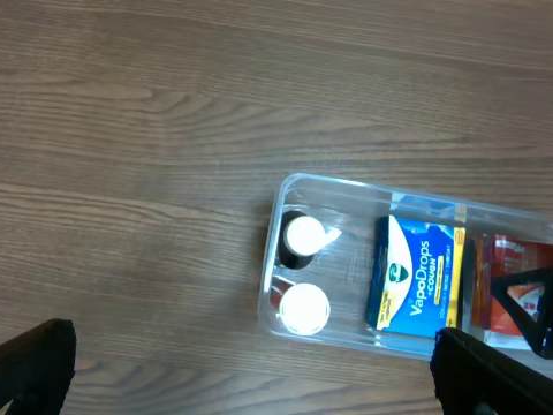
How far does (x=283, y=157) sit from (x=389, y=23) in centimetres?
21.3

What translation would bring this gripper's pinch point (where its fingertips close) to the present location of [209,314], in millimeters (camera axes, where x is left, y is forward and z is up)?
(61, 281, -74)

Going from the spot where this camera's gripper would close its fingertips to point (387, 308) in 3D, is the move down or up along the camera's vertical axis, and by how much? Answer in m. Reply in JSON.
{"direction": "down", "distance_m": 0.063}

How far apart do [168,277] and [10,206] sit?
0.574ft

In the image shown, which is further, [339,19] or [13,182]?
[339,19]

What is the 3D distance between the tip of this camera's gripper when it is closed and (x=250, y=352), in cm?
30.4

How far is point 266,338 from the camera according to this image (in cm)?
38.1

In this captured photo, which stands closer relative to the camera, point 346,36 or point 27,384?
point 27,384

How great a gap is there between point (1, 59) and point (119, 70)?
4.89 inches

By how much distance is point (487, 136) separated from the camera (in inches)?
17.84

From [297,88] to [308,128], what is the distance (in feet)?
0.158

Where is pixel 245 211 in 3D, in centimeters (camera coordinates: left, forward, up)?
(3.3, 39.6, -0.4)

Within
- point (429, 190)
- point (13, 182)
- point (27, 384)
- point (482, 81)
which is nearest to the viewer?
point (27, 384)

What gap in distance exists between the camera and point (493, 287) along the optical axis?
33.9 centimetres

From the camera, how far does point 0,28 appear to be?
0.383 m

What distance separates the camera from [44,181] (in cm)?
36.8

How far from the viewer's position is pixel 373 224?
41.0 cm

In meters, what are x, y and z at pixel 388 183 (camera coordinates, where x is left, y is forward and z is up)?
(-0.124, 0.425, 0.026)

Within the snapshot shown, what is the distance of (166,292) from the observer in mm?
372

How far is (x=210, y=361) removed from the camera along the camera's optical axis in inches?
14.54

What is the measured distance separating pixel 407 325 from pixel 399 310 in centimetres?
1.7

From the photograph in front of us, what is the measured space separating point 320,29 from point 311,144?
0.461ft

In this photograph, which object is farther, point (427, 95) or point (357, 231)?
point (427, 95)

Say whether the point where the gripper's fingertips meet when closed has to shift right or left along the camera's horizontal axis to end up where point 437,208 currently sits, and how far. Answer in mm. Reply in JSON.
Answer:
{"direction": "right", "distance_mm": 149}

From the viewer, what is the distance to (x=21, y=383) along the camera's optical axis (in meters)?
0.071

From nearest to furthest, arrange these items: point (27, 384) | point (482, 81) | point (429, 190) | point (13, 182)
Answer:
point (27, 384)
point (13, 182)
point (429, 190)
point (482, 81)

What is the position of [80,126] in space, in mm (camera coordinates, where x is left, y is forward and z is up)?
(208, 381, 86)
